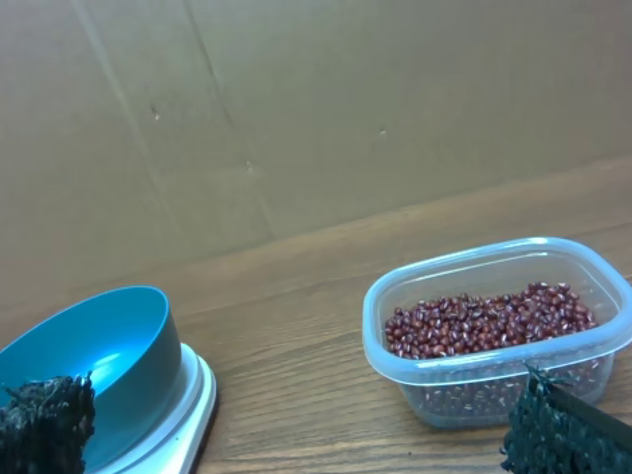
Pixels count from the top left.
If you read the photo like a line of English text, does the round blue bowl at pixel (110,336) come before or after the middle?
before

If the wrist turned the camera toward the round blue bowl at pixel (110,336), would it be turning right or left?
left

